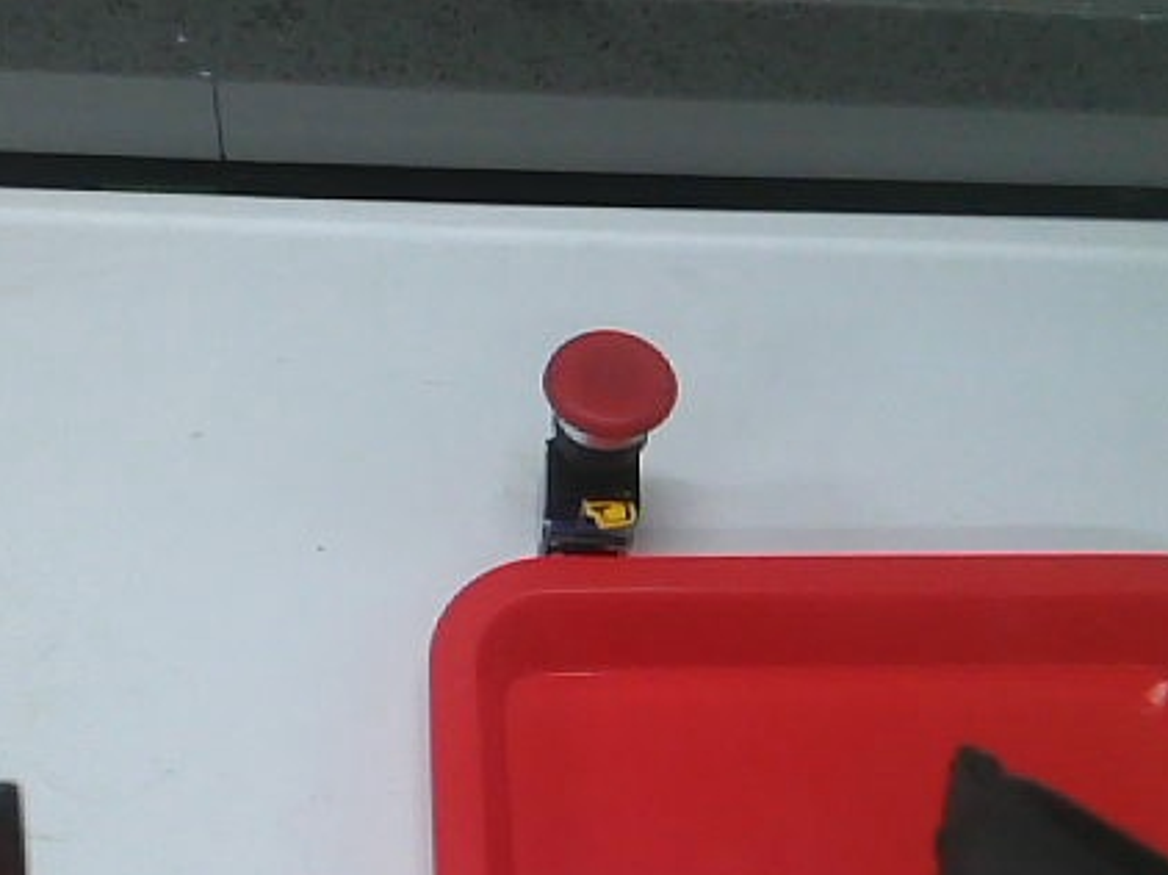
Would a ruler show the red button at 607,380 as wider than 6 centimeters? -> no
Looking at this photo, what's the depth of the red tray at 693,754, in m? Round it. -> approx. 0.41 meters
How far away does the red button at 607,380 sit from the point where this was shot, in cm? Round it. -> approx. 39 centimeters
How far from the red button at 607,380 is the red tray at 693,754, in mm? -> approx. 116 millimeters
